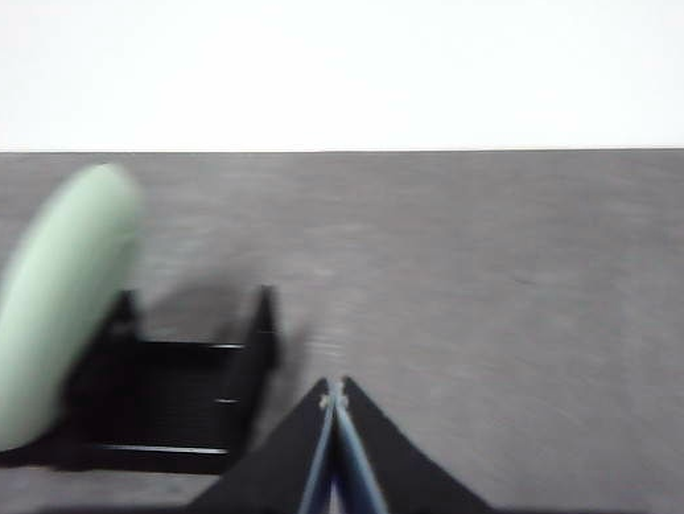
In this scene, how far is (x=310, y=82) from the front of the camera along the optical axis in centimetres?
77.0

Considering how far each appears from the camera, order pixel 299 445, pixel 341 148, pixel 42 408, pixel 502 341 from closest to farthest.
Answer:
1. pixel 299 445
2. pixel 42 408
3. pixel 502 341
4. pixel 341 148

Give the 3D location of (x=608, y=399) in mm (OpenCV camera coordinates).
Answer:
(193, 104, 433)

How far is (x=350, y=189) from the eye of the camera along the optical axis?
711 mm

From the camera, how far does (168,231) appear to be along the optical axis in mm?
656

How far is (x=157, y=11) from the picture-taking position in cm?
74.2

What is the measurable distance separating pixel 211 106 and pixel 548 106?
1.421 ft

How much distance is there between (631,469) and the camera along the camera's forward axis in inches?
15.18

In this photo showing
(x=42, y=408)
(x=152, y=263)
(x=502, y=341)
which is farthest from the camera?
(x=152, y=263)

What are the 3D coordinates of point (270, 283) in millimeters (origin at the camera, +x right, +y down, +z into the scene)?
(-69, 25, 570)

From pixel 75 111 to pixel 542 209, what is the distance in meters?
0.62

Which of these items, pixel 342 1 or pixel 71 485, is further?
pixel 342 1

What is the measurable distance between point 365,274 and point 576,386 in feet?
0.71

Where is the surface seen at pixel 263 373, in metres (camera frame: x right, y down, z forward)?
(-0.060, 0.089, 0.453)

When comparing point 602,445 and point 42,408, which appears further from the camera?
point 602,445

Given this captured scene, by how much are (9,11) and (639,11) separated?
0.76m

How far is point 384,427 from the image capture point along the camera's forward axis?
104 millimetres

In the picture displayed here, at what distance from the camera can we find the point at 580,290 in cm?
53.6

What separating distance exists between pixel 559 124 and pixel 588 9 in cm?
13.5

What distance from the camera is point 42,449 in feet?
1.31

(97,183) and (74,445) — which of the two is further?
(74,445)

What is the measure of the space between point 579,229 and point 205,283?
0.38 m

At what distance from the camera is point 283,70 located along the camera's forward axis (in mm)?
766
